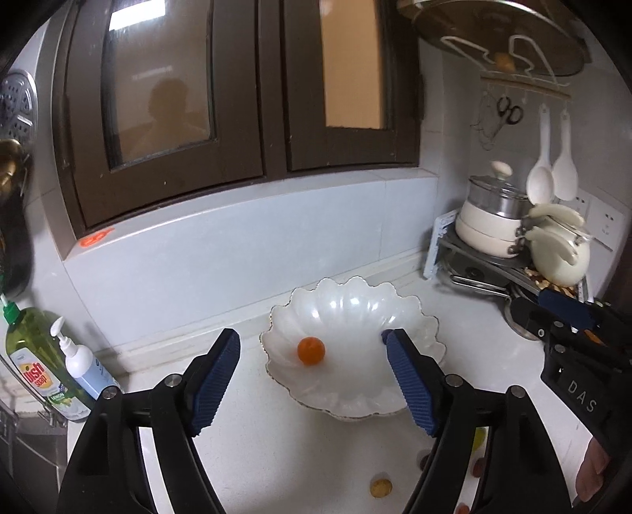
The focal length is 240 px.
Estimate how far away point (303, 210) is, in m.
0.39
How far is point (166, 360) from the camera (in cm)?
37.6
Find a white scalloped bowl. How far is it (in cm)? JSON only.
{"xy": [354, 384], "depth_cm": 34.3}
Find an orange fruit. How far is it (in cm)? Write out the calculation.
Position in the image: (310, 350)
Edge pixels: (297, 353), (324, 348)
Apparent size = sqrt((324 - 297)^2 + (353 - 348)^2) = 27 px
True size: about 4.4 cm
Depth = focal length * true size / apparent size = 240 * 4.4 / 27 = 39.1 cm
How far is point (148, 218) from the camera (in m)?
0.30
